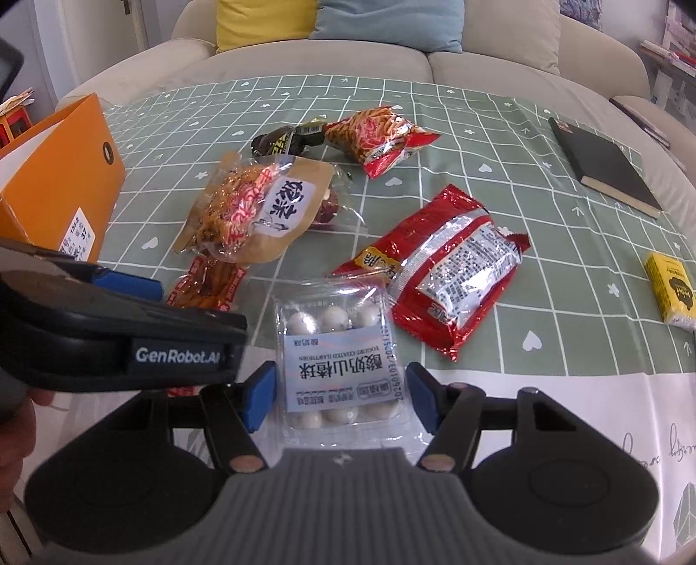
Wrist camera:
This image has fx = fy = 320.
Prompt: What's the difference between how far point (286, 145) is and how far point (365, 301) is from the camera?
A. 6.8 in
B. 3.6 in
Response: B

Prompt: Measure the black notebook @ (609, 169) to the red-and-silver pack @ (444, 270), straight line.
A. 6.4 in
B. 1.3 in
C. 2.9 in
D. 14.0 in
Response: D

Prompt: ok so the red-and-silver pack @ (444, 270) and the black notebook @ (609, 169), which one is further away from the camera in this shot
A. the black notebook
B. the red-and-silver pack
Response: A

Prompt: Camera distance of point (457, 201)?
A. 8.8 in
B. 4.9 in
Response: A

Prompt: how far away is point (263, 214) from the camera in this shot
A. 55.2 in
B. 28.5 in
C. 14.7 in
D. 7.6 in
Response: D

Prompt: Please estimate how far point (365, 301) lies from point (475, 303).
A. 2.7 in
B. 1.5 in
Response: A

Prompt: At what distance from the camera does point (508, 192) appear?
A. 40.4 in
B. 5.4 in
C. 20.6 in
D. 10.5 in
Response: D

